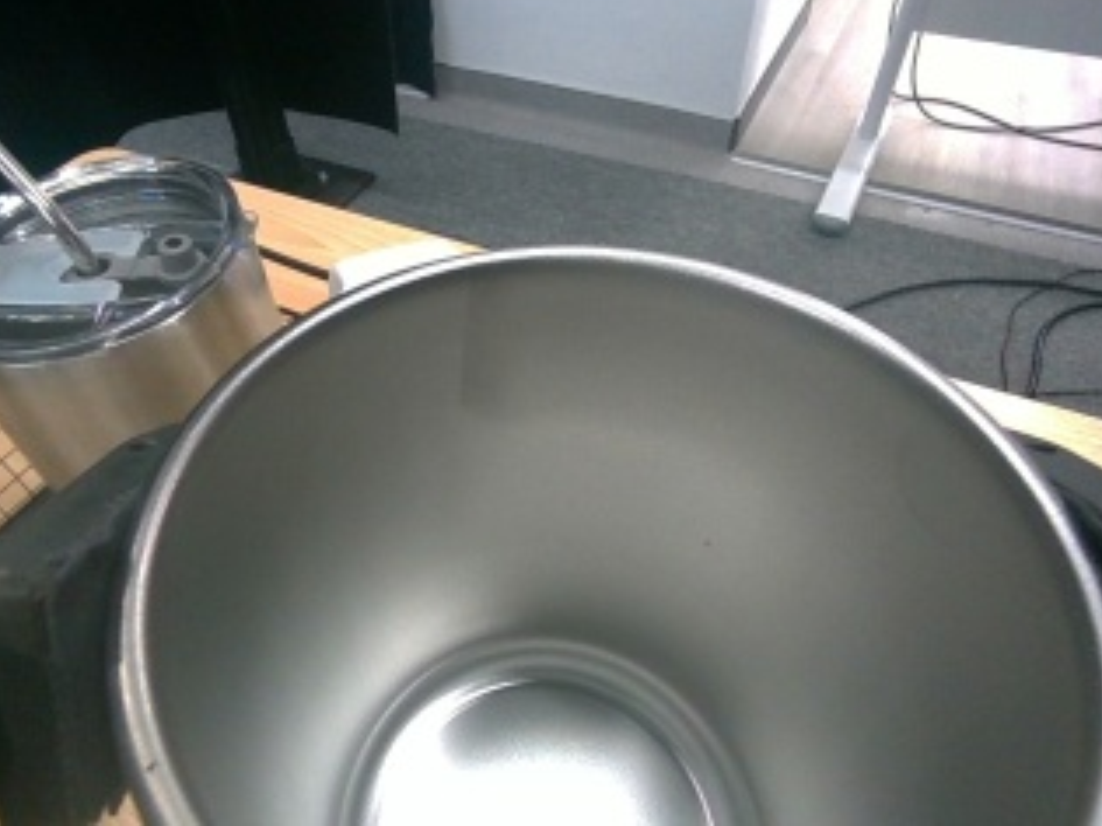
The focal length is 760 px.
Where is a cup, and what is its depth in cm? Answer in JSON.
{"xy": [645, 512], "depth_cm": 10.3}
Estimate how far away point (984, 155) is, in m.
1.668
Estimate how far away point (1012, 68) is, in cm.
192.4
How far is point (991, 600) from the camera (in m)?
0.072
